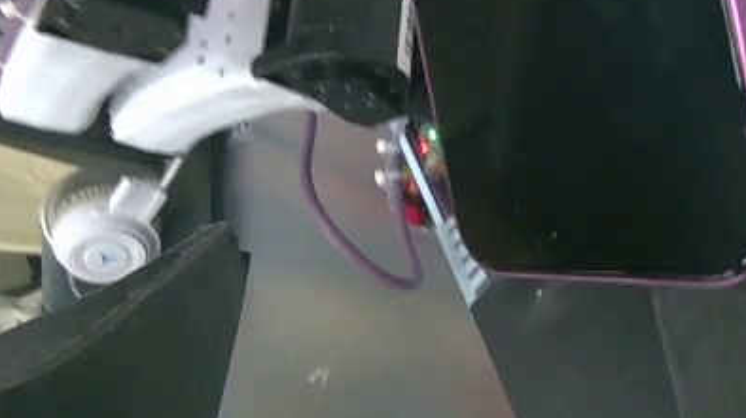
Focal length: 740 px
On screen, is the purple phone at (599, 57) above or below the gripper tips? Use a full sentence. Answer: In the photo, the purple phone at (599, 57) is above the gripper tips.
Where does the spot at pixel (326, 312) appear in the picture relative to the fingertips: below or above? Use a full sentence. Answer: In the picture, the spot at pixel (326, 312) is below the fingertips.
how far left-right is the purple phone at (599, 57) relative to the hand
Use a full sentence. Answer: The lateral move that lines the hand up with the purple phone at (599, 57) is 2.3 cm right.
